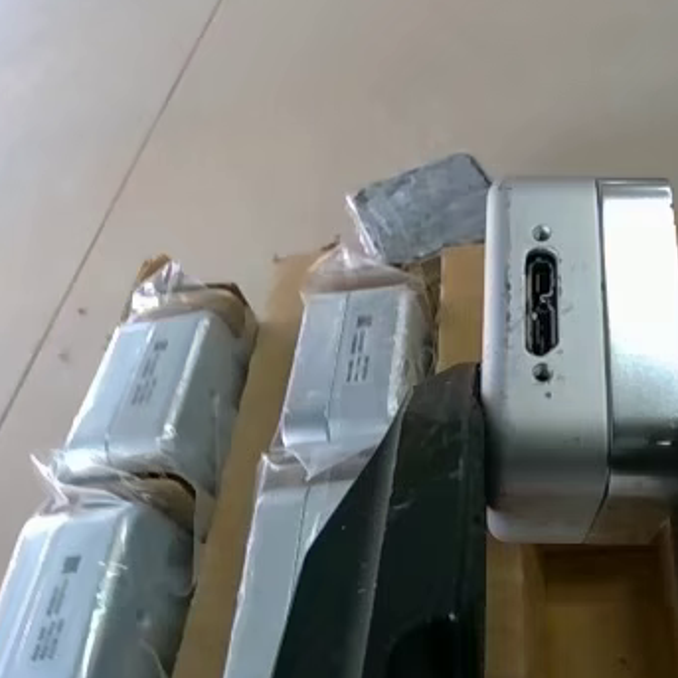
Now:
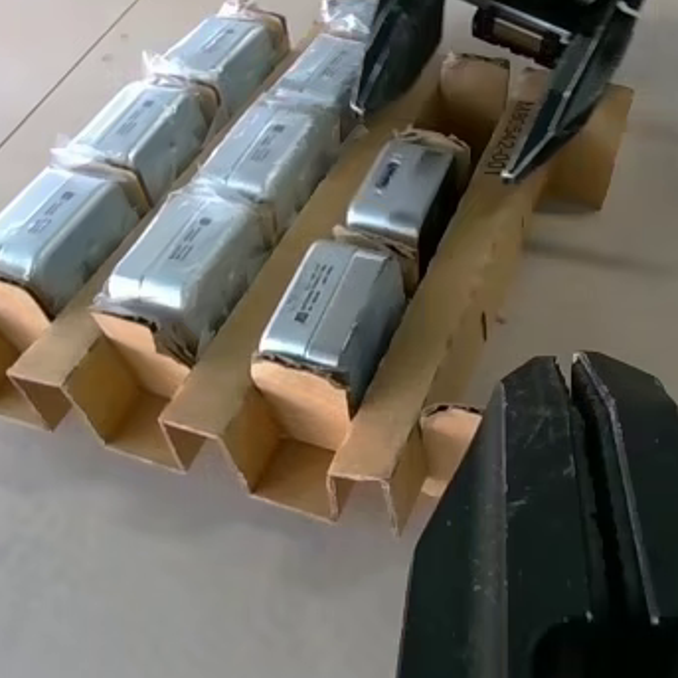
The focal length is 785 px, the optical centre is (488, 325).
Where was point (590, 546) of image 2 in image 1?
on the gripper
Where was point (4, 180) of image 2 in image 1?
out of view
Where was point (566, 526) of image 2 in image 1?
on the gripper
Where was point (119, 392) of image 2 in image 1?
out of view
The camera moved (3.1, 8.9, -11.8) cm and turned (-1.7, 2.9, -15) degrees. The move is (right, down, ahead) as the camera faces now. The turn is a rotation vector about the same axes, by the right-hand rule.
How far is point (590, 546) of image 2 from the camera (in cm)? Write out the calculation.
In image 1: it moves with the camera, so can't triangulate
Estimated depth: about 6.4 cm
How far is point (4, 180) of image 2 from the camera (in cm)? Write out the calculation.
In image 1: out of view, so can't triangulate
Estimated depth: about 28.9 cm
